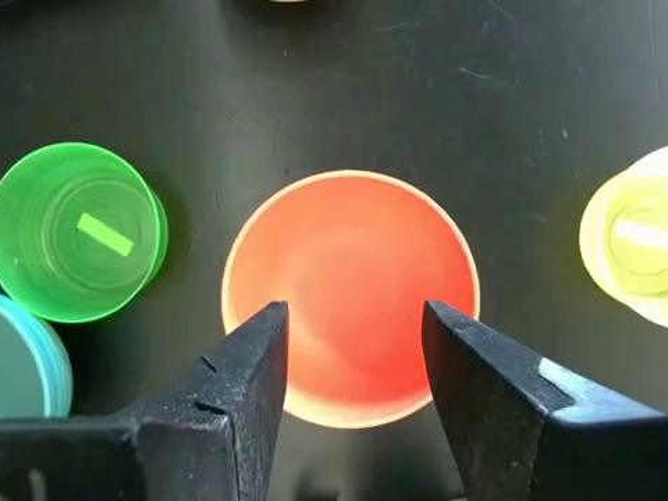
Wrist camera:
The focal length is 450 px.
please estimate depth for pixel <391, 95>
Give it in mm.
332 millimetres
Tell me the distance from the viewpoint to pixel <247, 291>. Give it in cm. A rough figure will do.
28 centimetres
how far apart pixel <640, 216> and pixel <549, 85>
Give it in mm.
116 millimetres
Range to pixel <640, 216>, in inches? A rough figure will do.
13 inches
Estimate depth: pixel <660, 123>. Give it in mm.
330 millimetres
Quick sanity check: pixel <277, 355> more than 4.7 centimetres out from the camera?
Yes
